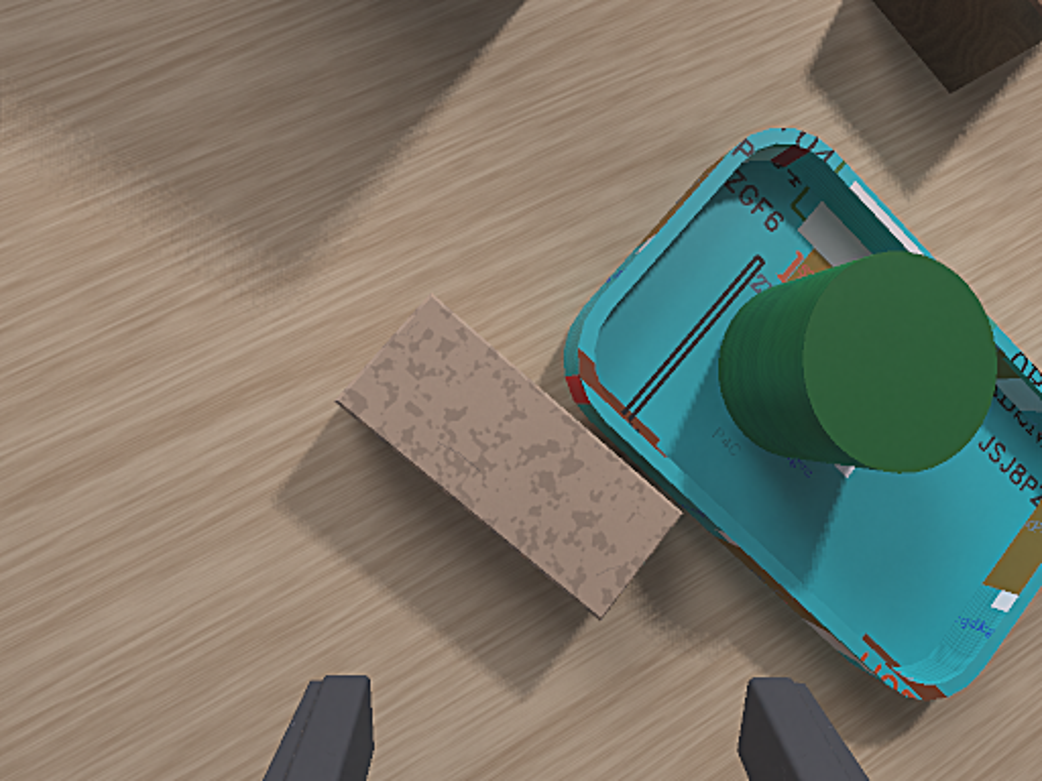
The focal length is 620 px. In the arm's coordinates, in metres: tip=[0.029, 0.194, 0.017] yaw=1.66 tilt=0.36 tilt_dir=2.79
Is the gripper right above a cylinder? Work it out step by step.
Cylinder: at (861, 365)
Going straight down, the gripper lands at: (508, 611)
Offset right in the image ≈ 0.072 m
Offset up in the image ≈ 0.066 m
Image right, in the arm's axes = (cos(yaw), sin(yaw)) = (cos(1.66), sin(1.66)) = (-0.089, 0.996)
Image up, in the arm's axes = (-sin(yaw), cos(yaw)) = (-0.996, -0.089)
Move = offset right × image right + offset up × image up = 0.072 × (-0.089, 0.996) + 0.066 × (-0.996, -0.089) = (-0.072, 0.066) m
New position = tip + move = (0.029, 0.194) + (-0.072, 0.066) = (-0.043, 0.260) m
Distance to move = √((-0.072)² + 0.066²) = 0.098 m
Lined up (within 0.02 m)? 0.098 ≥ 0.02, so no
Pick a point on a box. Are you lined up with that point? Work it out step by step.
Box: at (509, 456)
Going straight down, the gripper lands at: (508, 611)
Offset right in the image ≈ -0.003 m
Offset up in the image ≈ 0.043 m
Image right, in the arm's axes = (cos(yaw), sin(yaw)) = (cos(1.66), sin(1.66)) = (-0.089, 0.996)
Image up, in the arm's axes = (-sin(yaw), cos(yaw)) = (-0.996, -0.089)
Move = offset right × image right + offset up × image up = -0.003 × (-0.089, 0.996) + 0.043 × (-0.996, -0.089) = (-0.043, -0.007) m
New position = tip + move = (0.029, 0.194) + (-0.043, -0.007) = (-0.014, 0.187) m
Distance to move = √((-0.043)² + (-0.007)²) = 0.044 m
Lined up (within 0.02 m)? 0.044 ≥ 0.02, so no
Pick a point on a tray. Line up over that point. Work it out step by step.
Tray: at (829, 525)
Going straight down, the gripper lands at: (508, 611)
Offset right in the image ≈ 0.093 m
Offset up in the image ≈ 0.022 m
Image right, in the arm's axes = (cos(yaw), sin(yaw)) = (cos(1.66), sin(1.66)) = (-0.089, 0.996)
Image up, in the arm's axes = (-sin(yaw), cos(yaw)) = (-0.996, -0.089)
Move = offset right × image right + offset up × image up = 0.093 × (-0.089, 0.996) + 0.022 × (-0.996, -0.089) = (-0.030, 0.091) m
New position = tip + move = (0.029, 0.194) + (-0.030, 0.091) = (-0.001, 0.285) m
Distance to move = √((-0.030)² + 0.091²) = 0.096 m
Lined up to begin with (within 0.02 m)? 0.096 ≥ 0.02, so no
